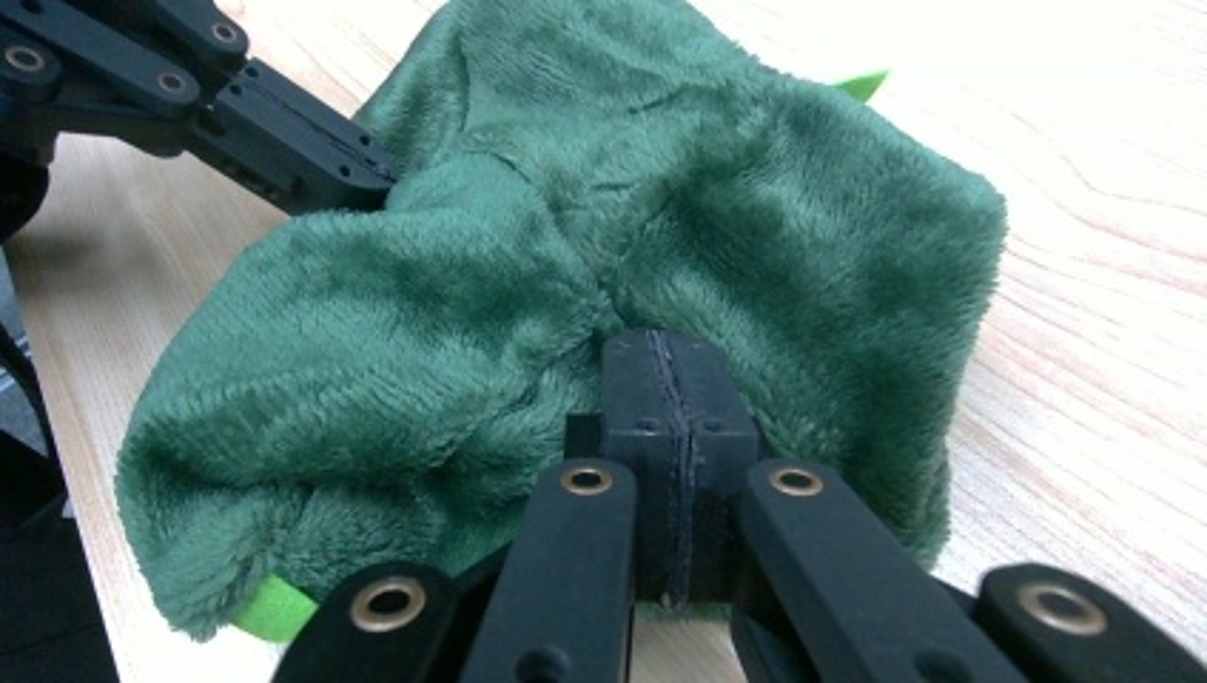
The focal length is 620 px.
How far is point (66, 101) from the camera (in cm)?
11.9
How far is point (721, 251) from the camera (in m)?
0.106
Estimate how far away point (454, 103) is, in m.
0.154
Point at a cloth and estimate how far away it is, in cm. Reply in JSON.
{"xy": [650, 186], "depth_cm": 10.4}
